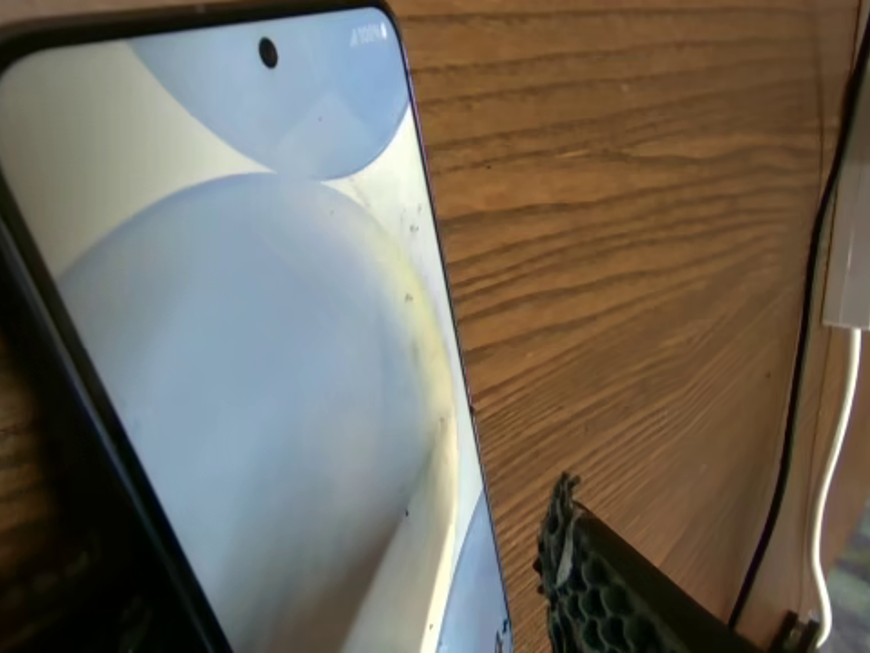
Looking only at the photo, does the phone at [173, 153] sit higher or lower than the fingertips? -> higher
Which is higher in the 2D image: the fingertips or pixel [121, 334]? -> pixel [121, 334]
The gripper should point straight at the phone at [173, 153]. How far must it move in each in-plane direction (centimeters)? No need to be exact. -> left by 2, up by 6
